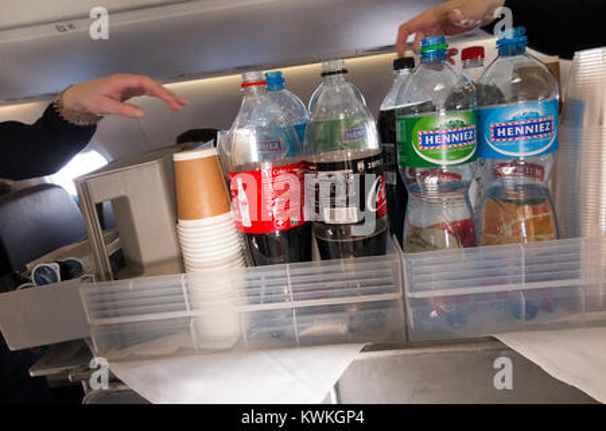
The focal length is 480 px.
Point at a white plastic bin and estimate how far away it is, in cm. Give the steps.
Position in the image: (248, 307)
Opposite edges: (89, 321), (401, 296)
Apparent size = √((401 - 89)² + (321 - 296)²) = 313 px
Physical size ≈ 34.4 cm
Depth = focal length × physical size / apparent size = 480 × 34.4 / 313 = 52.8 cm
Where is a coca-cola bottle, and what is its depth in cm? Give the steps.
Position in the image: (346, 171)
Opposite edges: (334, 61), (354, 256)
Apparent size = √((354 - 334)² + (256 - 61)²) = 196 px
Physical size ≈ 22.5 cm
Depth = focal length × physical size / apparent size = 480 × 22.5 / 196 = 55.1 cm
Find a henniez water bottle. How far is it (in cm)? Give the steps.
Position in the image: (519, 156)
Opposite edges: (513, 30), (527, 318)
Apparent size = √((527 - 513)² + (318 - 30)²) = 288 px
Physical size ≈ 33.4 cm
Depth = focal length × physical size / apparent size = 480 × 33.4 / 288 = 55.7 cm
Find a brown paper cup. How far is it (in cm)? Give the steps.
Position in the image: (199, 185)
Opposite edges: (194, 150), (205, 217)
Apparent size = √((205 - 194)² + (217 - 150)²) = 68 px
Physical size ≈ 7.7 cm
Depth = focal length × physical size / apparent size = 480 × 7.7 / 68 = 54.4 cm
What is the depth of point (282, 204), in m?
0.538
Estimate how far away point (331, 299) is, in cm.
51.6
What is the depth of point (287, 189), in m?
0.539
